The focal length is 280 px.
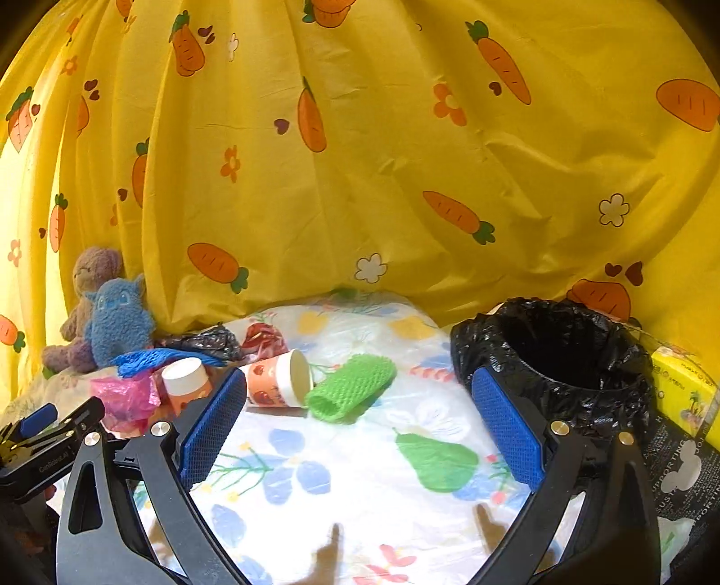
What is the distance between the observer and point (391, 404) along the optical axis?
298mm

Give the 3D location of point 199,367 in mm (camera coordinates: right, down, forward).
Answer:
(-178, 82, 269)

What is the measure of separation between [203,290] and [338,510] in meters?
0.55

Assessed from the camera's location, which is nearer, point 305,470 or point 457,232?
point 305,470

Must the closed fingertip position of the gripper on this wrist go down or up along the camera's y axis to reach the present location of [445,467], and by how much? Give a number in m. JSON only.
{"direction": "down", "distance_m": 0.111}

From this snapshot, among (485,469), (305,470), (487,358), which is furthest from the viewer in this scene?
(487,358)

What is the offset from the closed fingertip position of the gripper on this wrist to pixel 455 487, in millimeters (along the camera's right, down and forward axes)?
(77, 118, 45)

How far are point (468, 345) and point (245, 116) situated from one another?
1.789 ft

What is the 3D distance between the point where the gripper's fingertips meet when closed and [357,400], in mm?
168

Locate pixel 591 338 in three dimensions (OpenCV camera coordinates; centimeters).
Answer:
(34.8, 6.5, 30.1)

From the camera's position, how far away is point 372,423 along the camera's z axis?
0.27m

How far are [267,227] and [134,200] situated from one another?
36.8cm

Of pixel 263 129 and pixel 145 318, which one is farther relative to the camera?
pixel 145 318

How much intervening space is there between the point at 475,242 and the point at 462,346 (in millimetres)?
283

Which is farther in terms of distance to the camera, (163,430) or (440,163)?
(440,163)

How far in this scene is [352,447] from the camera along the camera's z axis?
0.787 feet

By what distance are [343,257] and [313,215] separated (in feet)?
0.32

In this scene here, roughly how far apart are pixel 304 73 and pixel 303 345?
51.2cm

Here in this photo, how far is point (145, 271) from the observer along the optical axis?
482mm

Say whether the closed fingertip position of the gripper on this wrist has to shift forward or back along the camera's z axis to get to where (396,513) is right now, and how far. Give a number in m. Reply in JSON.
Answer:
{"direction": "forward", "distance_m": 0.033}

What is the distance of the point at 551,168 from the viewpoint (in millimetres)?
343

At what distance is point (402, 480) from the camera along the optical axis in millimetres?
193

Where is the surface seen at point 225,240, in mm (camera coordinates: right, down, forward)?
(-298, -121, 567)

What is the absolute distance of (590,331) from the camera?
30.6cm

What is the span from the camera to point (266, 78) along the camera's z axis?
38.3cm

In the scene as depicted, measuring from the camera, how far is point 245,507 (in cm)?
17.0

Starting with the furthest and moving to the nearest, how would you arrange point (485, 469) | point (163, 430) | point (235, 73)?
point (235, 73) → point (485, 469) → point (163, 430)
